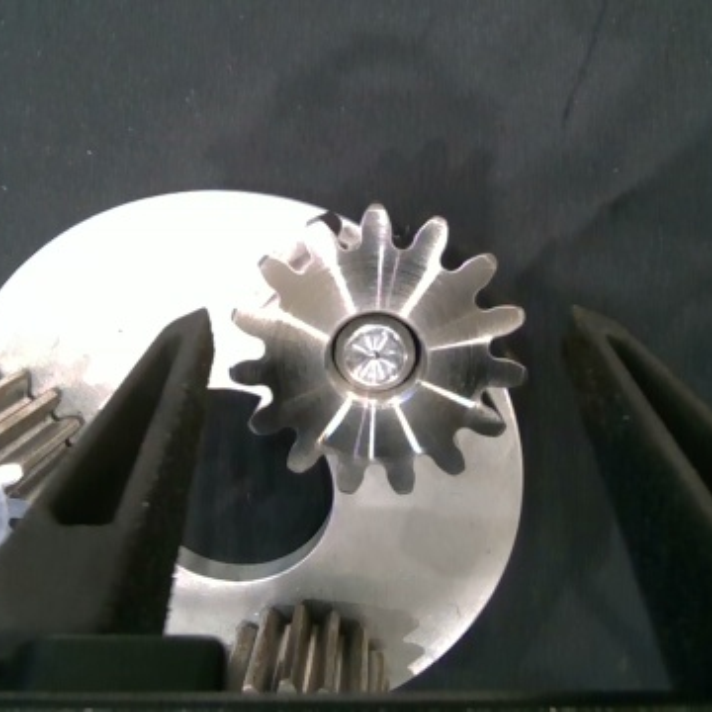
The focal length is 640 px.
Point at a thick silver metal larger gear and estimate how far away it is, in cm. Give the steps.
Pixel: (380, 366)
Edges: (252, 419), (477, 308)
Size in the image = sqrt((477 - 252)^2 + (419 - 308)^2) = 251 px
Real size: about 4.5 cm
Depth = focal length * real size / size in the image = 640 * 4.5 / 251 = 11.5 cm
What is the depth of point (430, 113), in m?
0.13
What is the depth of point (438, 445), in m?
0.12
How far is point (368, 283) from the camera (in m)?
0.11
